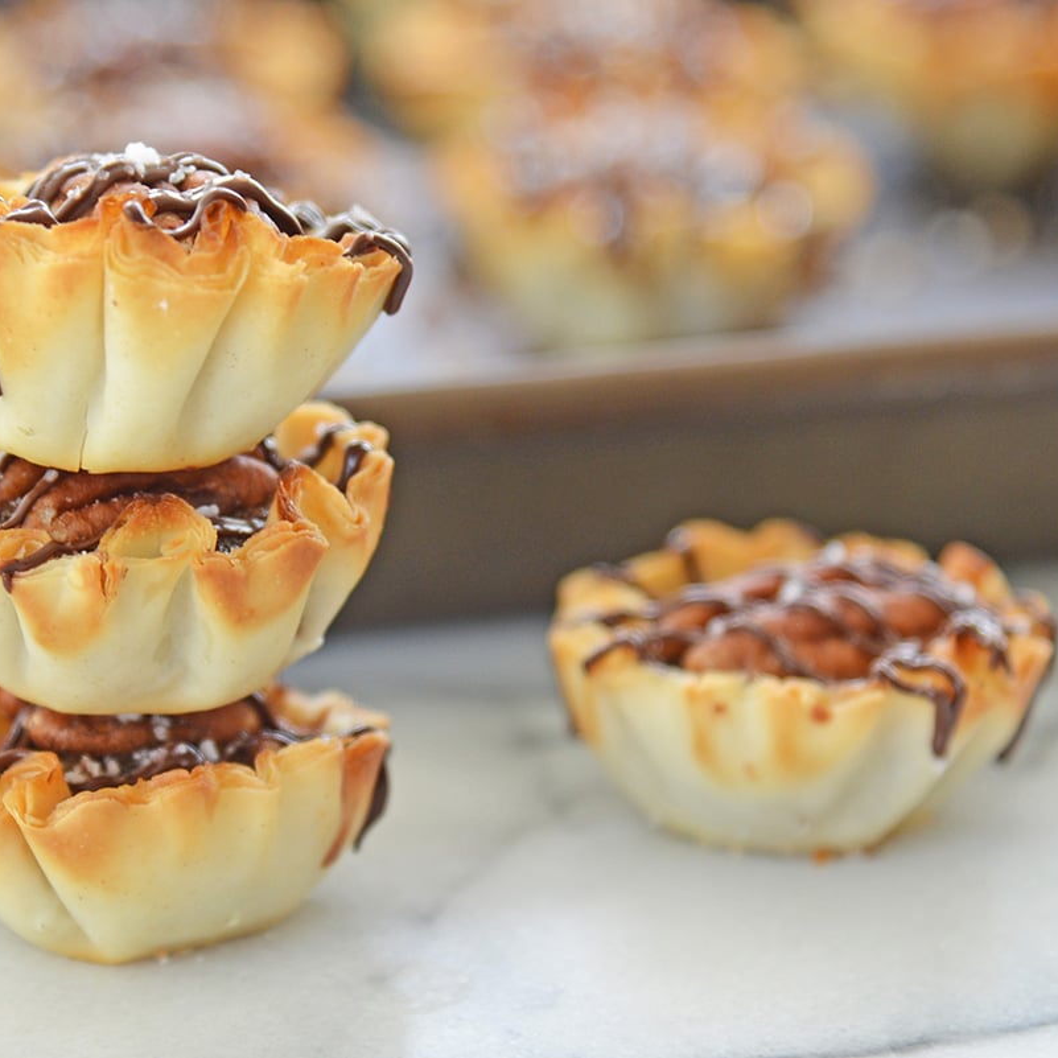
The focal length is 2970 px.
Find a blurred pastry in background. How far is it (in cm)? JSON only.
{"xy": [649, 213], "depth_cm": 38.7}
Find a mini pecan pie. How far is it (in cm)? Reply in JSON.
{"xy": [135, 301], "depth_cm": 22.7}
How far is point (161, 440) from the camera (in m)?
0.24
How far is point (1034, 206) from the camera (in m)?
0.47
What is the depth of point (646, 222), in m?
0.39
